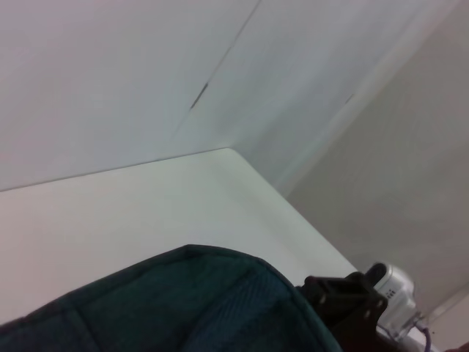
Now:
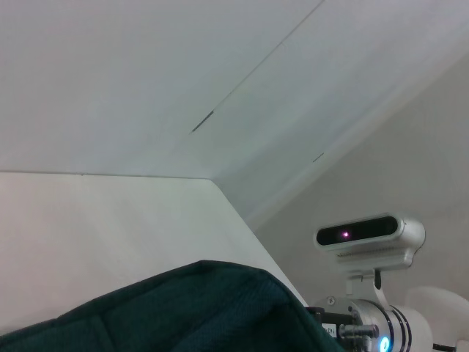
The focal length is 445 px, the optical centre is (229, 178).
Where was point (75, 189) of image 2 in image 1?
[78, 191]
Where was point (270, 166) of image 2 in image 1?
[295, 120]
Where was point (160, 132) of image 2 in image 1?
[154, 117]
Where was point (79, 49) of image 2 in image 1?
[27, 61]
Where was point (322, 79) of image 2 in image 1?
[329, 20]
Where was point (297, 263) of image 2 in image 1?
[348, 209]
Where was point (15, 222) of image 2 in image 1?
[15, 240]
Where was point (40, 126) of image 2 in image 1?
[18, 142]
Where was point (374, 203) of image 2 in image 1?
[422, 135]
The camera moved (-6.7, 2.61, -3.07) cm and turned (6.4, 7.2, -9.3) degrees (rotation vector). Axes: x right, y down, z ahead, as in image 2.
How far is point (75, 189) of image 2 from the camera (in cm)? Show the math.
Same point in image 1: (78, 191)
Lens distortion: small
Without the rotation = (78, 191) rotated by (-6.4, -7.2, 9.3) degrees = (7, 212)
Parallax in x = 7 - 75 = -68 px
Pixels from centre = 7 - 229 = -222 px
Depth = (focal length * move right - pixels from centre * move ahead) / parallax = (445 * (-6.7) - (-222) * (-3.07)) / (-68) = (-2981.5 - 681.54) / (-68) = -3663.04 / (-68) = 53.9 cm
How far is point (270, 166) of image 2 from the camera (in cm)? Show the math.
Same point in image 1: (295, 120)
Lens distortion: small
Without the rotation = (295, 120) rotated by (-6.4, -7.2, 9.3) degrees = (243, 177)
Parallax in x = 243 - 270 = -27 px
Pixels from centre = 243 - 229 = 14 px
Depth = (focal length * move right - pixels from centre * move ahead) / parallax = (445 * (-6.7) - 14 * (-3.07)) / (-27) = (-2981.5 - (-42.98)) / (-27) = -2938.52 / (-27) = 108.8 cm
